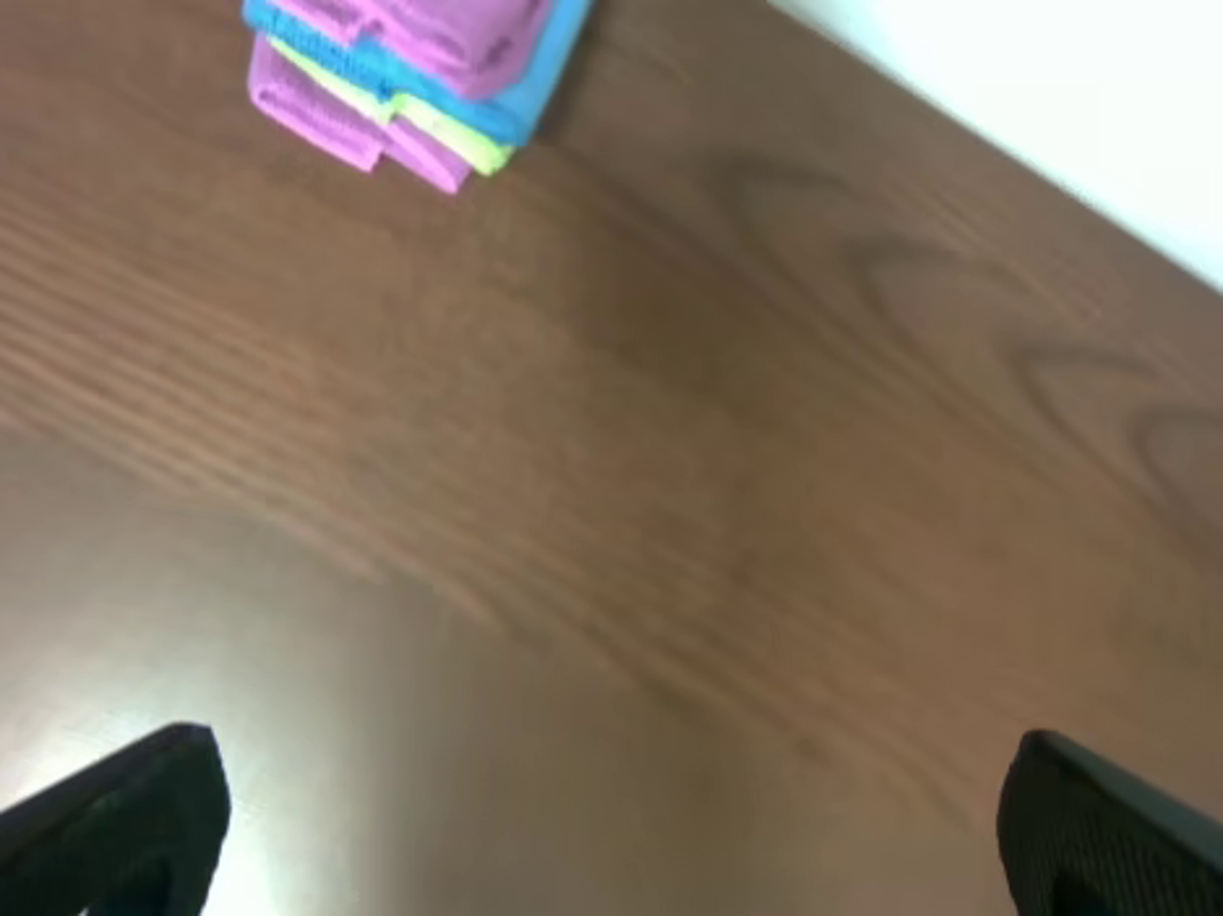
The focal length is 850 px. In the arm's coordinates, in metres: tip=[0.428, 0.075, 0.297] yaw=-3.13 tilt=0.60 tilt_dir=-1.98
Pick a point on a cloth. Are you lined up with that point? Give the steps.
Cloth: pixel (290, 95)
Going straight down, the gripper lands at: (422, 593)
Error right in the image ≈ -0.065 m
Error up in the image ≈ 0.217 m
Image right, in the arm's axes = (cos(yaw), sin(yaw)) = (cos(-3.13), sin(-3.13)) = (-1.000, -0.012)
Image up, in the arm's axes = (-sin(yaw), cos(yaw)) = (0.012, -1.000)
Move = error right × image right + error up × image up = -0.065 × (-1.000, -0.012) + 0.217 × (0.012, -1.000) = (0.068, -0.216) m
New position = tip + move = (0.428, 0.075) + (0.068, -0.216) = (0.496, -0.141) m
Length of the move = √(0.068² + (-0.216)²) = 0.226 m
Lined up (within 0.02 m)? 0.226 ≥ 0.02, so no
